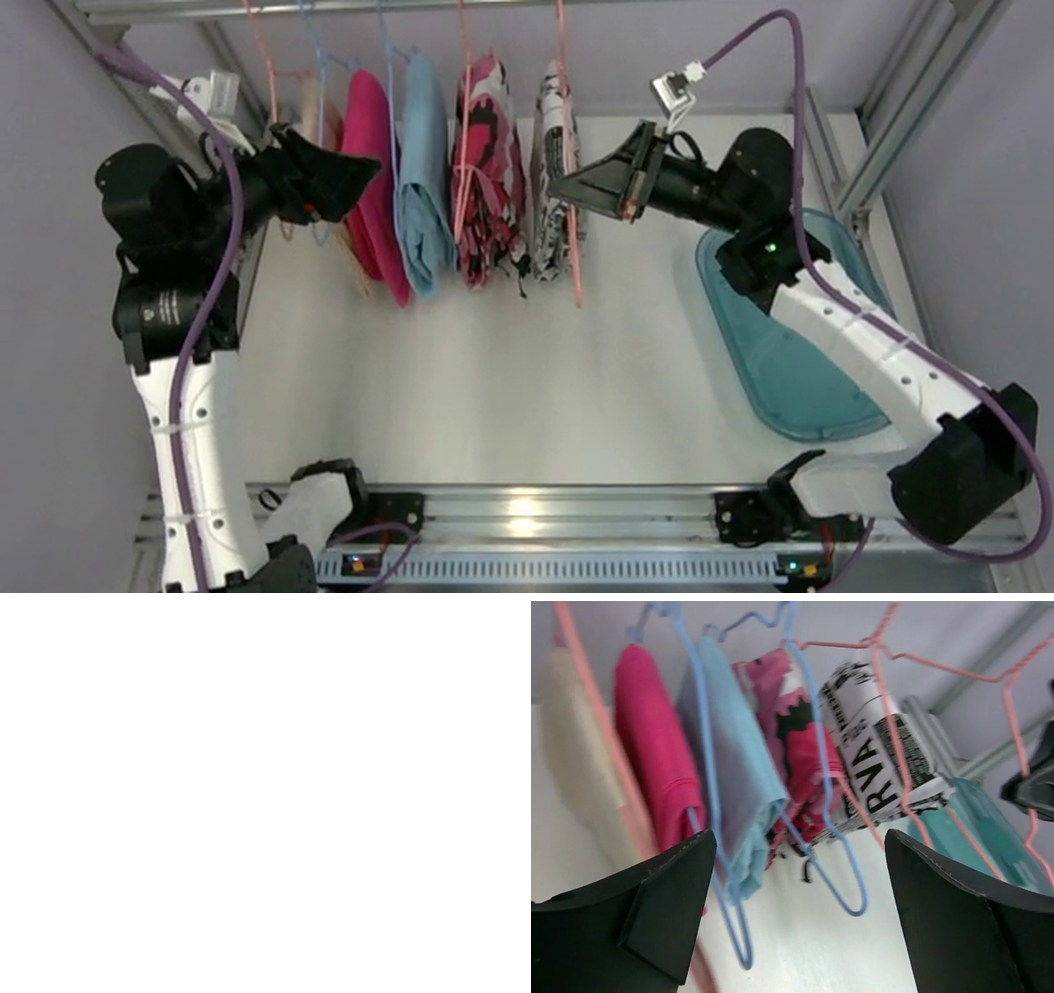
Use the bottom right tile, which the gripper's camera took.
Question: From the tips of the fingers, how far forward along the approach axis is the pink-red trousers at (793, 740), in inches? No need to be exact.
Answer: about 9 in

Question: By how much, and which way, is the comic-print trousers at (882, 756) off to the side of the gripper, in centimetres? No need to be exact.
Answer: 10 cm right

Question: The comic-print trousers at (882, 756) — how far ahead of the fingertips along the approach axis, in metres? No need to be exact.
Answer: about 0.22 m

